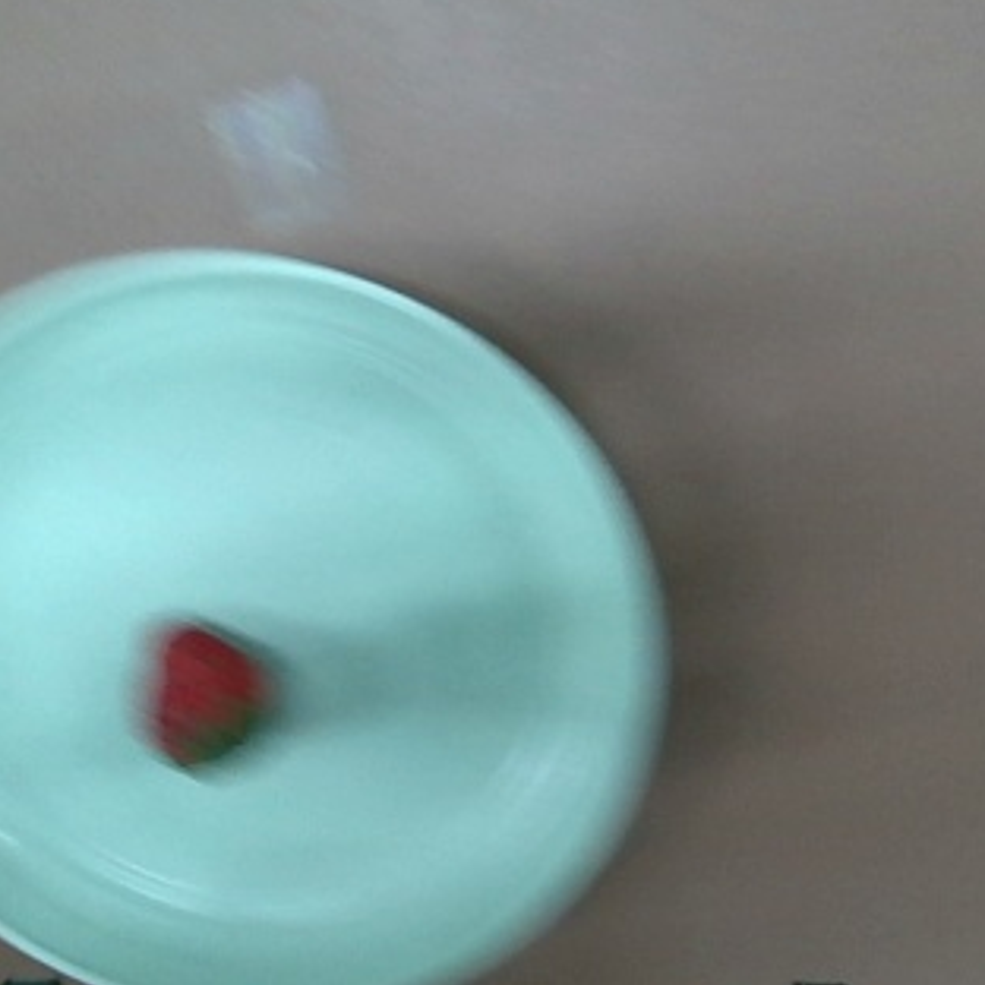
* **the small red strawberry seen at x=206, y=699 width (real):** 0.03 m
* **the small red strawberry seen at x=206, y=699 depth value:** 0.30 m
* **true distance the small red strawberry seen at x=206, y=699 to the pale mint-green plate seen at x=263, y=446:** 0.06 m
